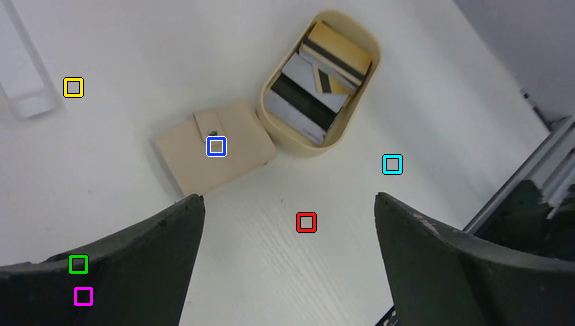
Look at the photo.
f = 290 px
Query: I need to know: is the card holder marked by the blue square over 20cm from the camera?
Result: yes
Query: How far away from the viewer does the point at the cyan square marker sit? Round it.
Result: 39cm
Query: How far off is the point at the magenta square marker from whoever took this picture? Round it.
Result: 6cm
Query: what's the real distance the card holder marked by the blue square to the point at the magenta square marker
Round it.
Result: 24cm
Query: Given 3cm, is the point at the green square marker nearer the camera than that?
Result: no
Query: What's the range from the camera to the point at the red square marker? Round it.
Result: 33cm
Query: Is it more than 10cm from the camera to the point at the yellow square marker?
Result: yes
